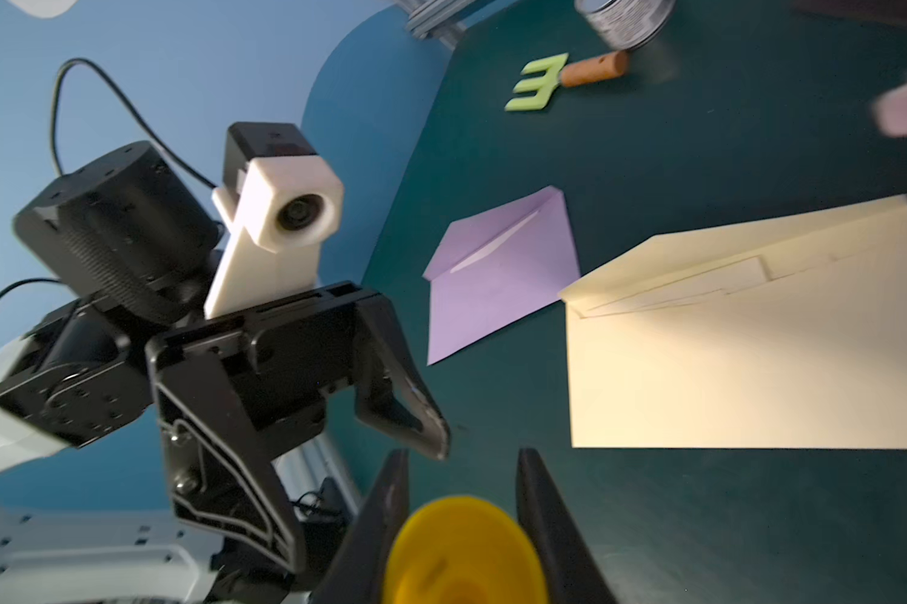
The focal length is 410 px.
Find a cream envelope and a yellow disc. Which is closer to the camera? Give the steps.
Cream envelope: at (783, 332), depth ≈ 24.2 cm
Yellow disc: at (464, 572), depth ≈ 7.1 cm
Compare the depths: 7.1 < 24.2
Closer: yellow disc
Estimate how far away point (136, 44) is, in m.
0.57
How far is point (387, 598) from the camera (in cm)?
6.7
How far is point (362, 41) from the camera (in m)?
0.72
